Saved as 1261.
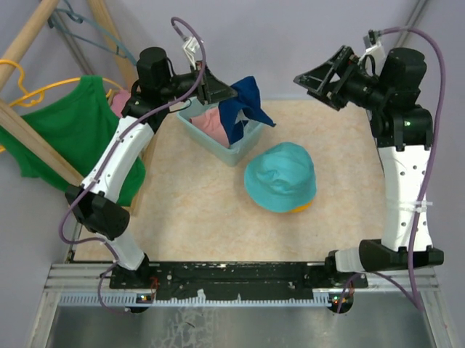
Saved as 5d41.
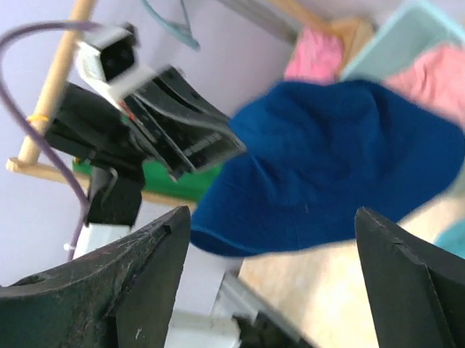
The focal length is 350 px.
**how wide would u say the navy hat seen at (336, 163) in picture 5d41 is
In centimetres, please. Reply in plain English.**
Maybe 12.6 cm.

